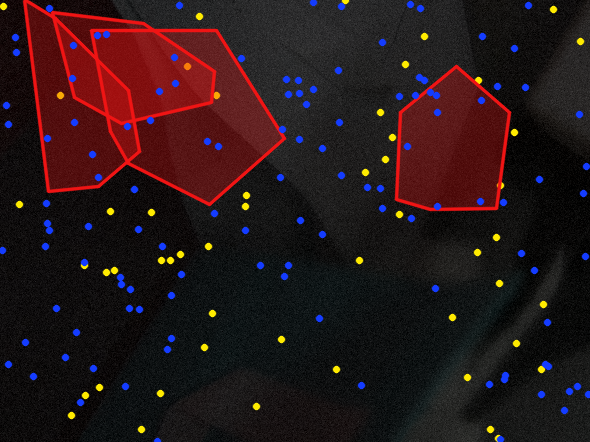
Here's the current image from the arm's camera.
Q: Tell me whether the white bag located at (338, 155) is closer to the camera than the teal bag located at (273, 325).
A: No
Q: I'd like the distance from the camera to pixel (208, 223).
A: Somewhere near 32.3 cm.
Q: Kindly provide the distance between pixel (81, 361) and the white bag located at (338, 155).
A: About 26.8 cm.
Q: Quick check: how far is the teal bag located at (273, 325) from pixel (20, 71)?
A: roughly 43.2 cm
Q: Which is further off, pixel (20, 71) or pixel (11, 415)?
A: That would be pixel (20, 71).
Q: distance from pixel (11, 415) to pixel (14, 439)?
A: My estimate is 1.8 cm.
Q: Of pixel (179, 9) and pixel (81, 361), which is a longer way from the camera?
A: Pixel (81, 361), I'd say.
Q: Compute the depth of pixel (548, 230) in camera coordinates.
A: Approximately 12.6 cm.
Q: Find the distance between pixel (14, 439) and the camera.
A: That's 36.7 cm.
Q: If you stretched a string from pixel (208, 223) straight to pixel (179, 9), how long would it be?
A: Straight line: 14.7 cm.
